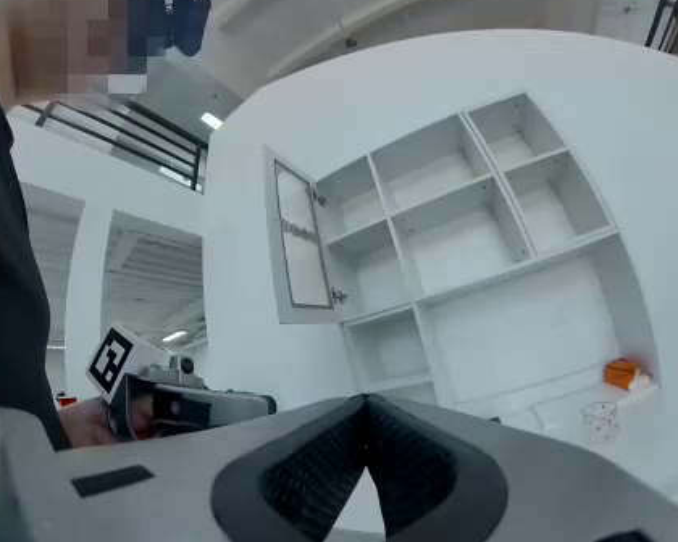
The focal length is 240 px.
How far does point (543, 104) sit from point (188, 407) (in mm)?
1583

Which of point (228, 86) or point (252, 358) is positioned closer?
point (252, 358)

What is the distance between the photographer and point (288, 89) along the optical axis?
1.877m

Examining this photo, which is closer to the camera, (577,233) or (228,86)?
(577,233)

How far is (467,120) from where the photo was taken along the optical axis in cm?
76.3

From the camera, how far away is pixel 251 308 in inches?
60.65

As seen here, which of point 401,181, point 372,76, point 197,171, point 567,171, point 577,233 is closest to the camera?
point 567,171

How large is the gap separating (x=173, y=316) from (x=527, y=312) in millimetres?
4769

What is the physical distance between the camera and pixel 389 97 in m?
1.296

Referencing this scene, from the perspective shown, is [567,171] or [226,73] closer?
[567,171]

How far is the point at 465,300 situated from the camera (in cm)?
89.1

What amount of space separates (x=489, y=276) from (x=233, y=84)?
4313 millimetres

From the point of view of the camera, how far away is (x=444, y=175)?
1.020 m

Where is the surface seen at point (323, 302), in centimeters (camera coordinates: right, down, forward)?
(-5.3, 10.6, 82.2)

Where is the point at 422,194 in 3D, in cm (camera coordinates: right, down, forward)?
(37.7, -35.9, 106.0)

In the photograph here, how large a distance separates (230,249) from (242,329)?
2.031 ft

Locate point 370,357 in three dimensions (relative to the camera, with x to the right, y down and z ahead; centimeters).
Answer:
(12.3, 35.0, 94.4)

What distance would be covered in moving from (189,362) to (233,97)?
14.652 ft

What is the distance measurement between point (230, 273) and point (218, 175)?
41.17 inches

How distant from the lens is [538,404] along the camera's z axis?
2.111 feet

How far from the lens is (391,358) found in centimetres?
100.5

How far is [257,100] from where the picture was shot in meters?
2.110

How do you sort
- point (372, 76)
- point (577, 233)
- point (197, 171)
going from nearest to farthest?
point (577, 233) → point (372, 76) → point (197, 171)
